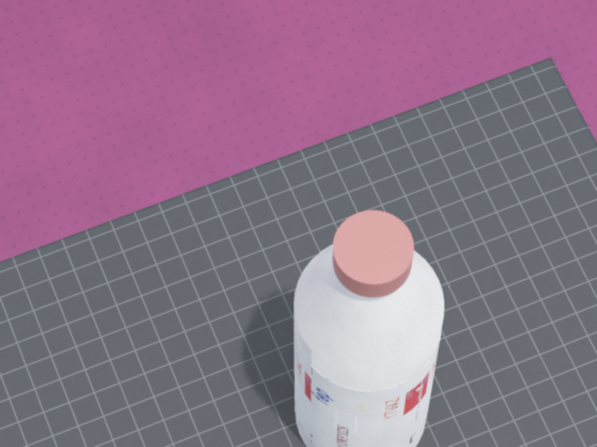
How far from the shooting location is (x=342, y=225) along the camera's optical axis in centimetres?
74.1

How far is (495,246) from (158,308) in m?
0.16

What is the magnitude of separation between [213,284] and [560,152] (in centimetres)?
18.0

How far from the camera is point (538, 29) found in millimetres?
1725

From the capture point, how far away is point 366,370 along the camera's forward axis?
2.539 ft

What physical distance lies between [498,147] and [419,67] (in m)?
0.76

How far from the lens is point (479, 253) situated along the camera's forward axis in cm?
93.7

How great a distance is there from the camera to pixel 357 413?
0.82 m

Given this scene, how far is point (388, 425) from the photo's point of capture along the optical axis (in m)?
0.83

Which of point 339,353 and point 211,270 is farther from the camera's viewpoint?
point 211,270

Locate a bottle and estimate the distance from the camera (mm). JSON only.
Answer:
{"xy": [366, 337], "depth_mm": 762}

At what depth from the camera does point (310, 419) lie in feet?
2.81

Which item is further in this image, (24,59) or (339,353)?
(24,59)

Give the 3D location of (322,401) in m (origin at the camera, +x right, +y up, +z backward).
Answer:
(0.010, -0.074, -0.822)

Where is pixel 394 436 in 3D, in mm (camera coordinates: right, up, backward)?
(41, -92, -853)

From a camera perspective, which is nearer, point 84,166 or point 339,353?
point 339,353

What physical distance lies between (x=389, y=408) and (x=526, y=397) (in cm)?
11.3

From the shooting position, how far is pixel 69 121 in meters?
1.69
